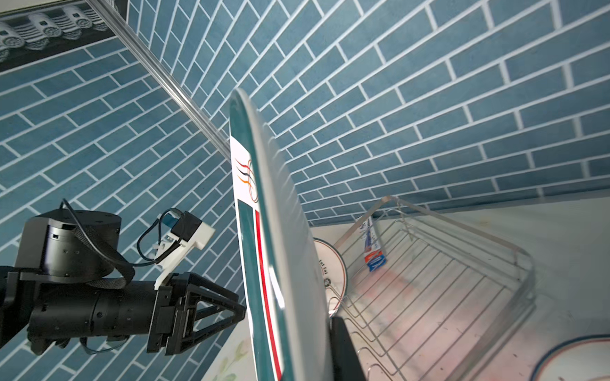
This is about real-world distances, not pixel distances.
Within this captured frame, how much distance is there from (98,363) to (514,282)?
0.905 m

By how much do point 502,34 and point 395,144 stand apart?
24.1 cm

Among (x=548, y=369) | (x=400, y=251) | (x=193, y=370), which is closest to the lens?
(x=548, y=369)

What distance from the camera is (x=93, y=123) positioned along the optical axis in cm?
67.9

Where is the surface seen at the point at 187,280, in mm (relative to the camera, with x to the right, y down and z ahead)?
(-137, 99, 282)

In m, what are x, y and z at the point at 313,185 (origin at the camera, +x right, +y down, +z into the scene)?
(0.031, -0.014, 0.777)

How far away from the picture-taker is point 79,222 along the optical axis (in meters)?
0.240

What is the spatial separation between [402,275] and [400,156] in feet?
0.813

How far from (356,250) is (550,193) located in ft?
1.363

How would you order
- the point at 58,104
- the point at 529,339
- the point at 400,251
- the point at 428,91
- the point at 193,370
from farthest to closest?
the point at 193,370, the point at 58,104, the point at 400,251, the point at 428,91, the point at 529,339

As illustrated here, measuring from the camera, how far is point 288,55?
0.521 meters

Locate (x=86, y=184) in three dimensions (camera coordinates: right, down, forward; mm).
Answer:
(-564, -15, 646)

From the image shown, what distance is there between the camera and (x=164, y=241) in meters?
0.291

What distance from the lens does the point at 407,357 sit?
367mm

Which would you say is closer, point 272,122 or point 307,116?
point 307,116

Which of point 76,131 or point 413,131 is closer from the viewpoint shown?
point 413,131

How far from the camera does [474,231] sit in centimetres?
43.3

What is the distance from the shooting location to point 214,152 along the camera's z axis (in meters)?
0.868

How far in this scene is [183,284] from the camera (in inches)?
10.91

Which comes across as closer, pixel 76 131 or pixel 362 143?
pixel 362 143

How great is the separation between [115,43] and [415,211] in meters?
0.981

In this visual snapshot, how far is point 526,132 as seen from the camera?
0.374m

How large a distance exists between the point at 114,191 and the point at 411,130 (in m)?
0.777
